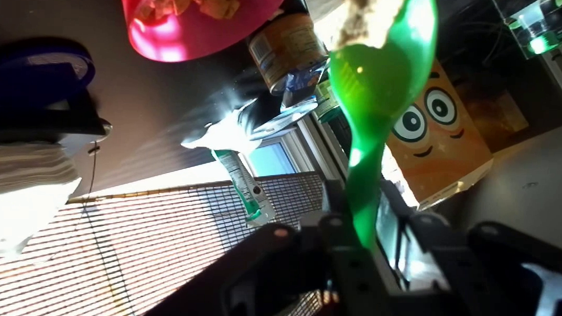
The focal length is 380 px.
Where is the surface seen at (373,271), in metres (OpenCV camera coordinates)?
(0.023, 0.028, 0.094)

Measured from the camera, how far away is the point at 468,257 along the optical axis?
0.098 m

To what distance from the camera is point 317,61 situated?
1.358 feet

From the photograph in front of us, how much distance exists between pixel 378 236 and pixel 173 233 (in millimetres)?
1552

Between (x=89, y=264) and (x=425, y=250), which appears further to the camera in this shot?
(x=89, y=264)

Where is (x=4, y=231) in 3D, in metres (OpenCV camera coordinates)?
(-0.275, 0.073, 0.391)

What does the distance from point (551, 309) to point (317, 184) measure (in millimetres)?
2585

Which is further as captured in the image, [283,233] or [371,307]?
[283,233]

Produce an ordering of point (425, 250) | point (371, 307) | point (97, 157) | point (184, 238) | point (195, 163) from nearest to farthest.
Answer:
point (371, 307)
point (425, 250)
point (97, 157)
point (195, 163)
point (184, 238)

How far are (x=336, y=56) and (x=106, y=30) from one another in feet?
0.802

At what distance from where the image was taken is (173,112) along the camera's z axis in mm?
558

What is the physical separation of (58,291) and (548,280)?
1.426 meters

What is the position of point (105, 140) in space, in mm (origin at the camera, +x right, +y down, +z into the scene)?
(-242, -24, 537)

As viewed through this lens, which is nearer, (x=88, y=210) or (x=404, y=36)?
(x=404, y=36)

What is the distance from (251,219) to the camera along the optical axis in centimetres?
94.3

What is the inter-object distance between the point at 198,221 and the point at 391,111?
166.6cm

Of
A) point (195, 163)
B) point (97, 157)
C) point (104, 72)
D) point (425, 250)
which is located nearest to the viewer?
point (425, 250)

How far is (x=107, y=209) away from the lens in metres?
1.452

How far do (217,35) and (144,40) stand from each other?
6.6 cm

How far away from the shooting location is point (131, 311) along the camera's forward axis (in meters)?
1.367

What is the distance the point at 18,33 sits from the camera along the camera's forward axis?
27.0 centimetres

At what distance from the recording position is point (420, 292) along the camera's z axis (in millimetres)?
95

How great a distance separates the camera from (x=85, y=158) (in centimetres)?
56.6
